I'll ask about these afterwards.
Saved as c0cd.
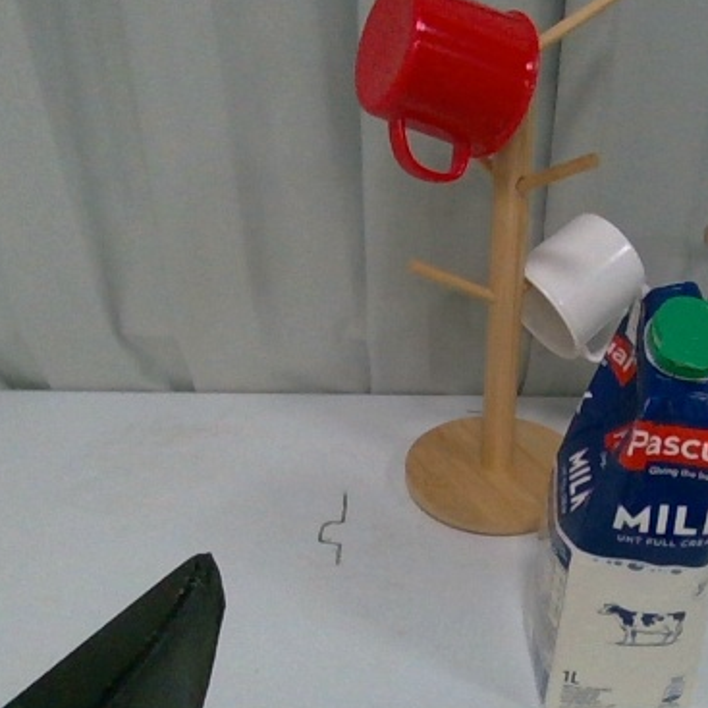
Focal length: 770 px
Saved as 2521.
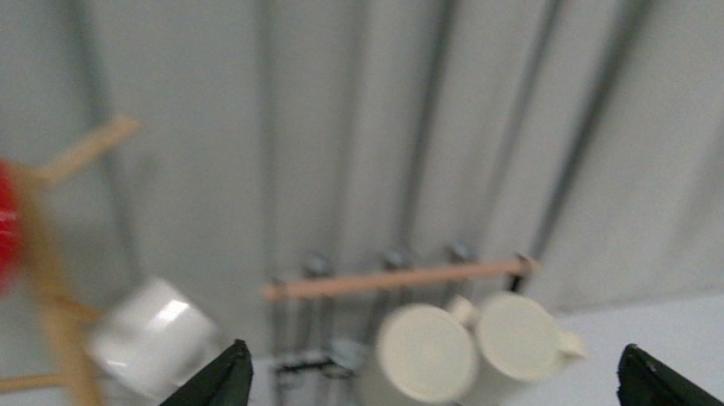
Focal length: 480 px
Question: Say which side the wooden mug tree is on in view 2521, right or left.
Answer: left

